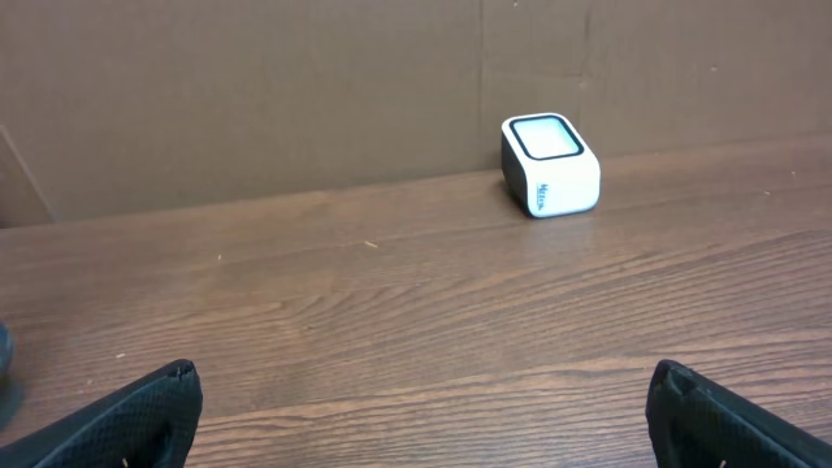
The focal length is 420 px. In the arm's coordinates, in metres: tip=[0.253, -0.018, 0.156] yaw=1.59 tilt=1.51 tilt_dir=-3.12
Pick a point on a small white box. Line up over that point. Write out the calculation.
Small white box: pixel (550, 163)
Going straight down, the gripper lands: below the image
Offset right in the image ≈ 0.147 m
Offset up in the image ≈ 0.392 m
Image right, in the arm's axes = (cos(yaw), sin(yaw)) = (cos(1.59), sin(1.59)) = (-0.019, 1.000)
Image up, in the arm's axes = (-sin(yaw), cos(yaw)) = (-1.000, -0.019)
Move = offset right * image right + offset up * image up = 0.147 * (-0.019, 1.000) + 0.392 * (-1.000, -0.019) = (-0.395, 0.140) m
Goal = tip + move = (0.253, -0.018) + (-0.395, 0.140) = (-0.142, 0.122) m
Length of the move = sqrt((-0.395)^2 + 0.140^2) = 0.419 m
Lined up already (within 0.02 m)? 0.419 >= 0.02, so no
